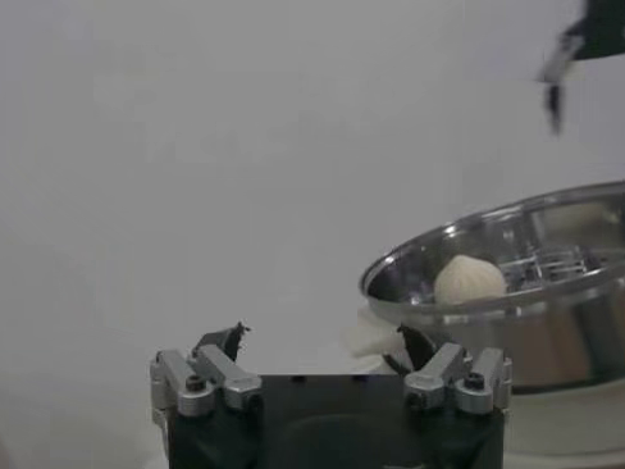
**Determine the additional camera distance of the surface at (x=78, y=353) over the surface at (x=556, y=273). Tell me briefly.**
About 0.218 metres.

**What distance separates the surface at (x=140, y=349) from the camera? Tell me briefly.**
0.676 metres or so.

**Is the separation between the surface at (x=133, y=445) and the camera under 0.5 metres?**
no

**how far between the surface at (x=556, y=273) and the surface at (x=147, y=76)
Tell me briefly.**
Roughly 0.606 metres.

**The surface at (x=147, y=76) is less than 1 metre from camera, true?**
yes

**What is the Euclidean distance between the surface at (x=140, y=349) and the surface at (x=133, y=445)? Tell me briefly.**
0.169 metres

**Give me the depth of the surface at (x=519, y=127). Tell me briefly.**
Somewhere near 0.721 metres.

**What distance separates the surface at (x=41, y=227) from the camera? Answer in a sentence.**
That's 0.630 metres.

